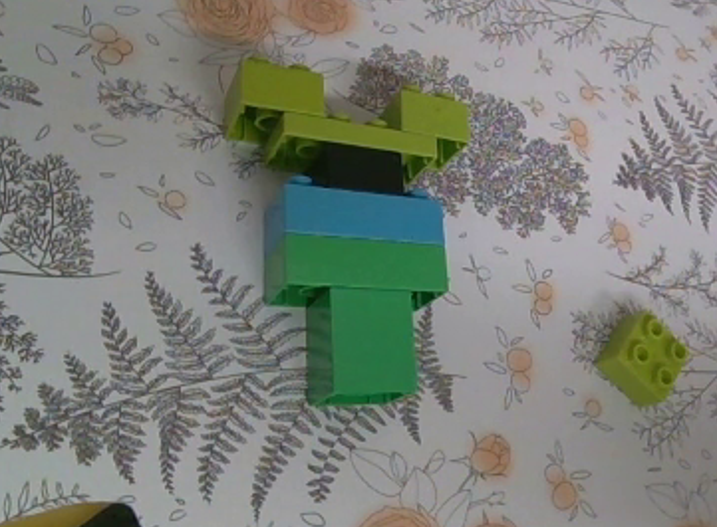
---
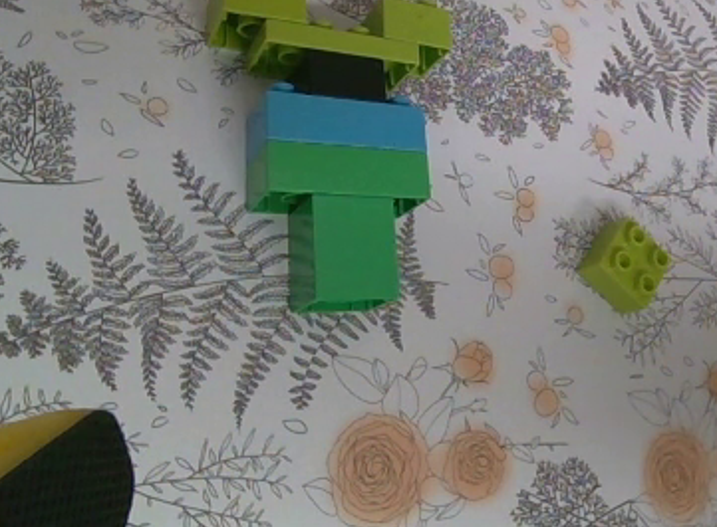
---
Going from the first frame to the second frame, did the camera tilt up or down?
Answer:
down
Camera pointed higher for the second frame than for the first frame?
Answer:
no
